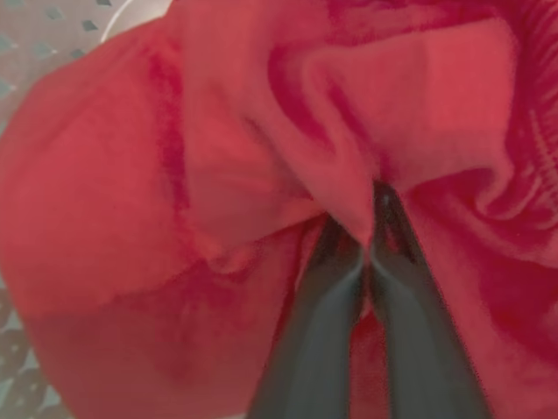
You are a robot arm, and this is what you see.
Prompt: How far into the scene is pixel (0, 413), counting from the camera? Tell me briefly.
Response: 124mm or so.

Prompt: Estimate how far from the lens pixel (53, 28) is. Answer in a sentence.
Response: Its depth is about 134mm.

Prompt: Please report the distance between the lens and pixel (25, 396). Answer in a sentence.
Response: That's 131mm.

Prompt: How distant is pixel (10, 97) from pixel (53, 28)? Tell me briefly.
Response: Somewhere around 23mm.

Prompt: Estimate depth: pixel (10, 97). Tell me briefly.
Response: Estimated at 131mm.

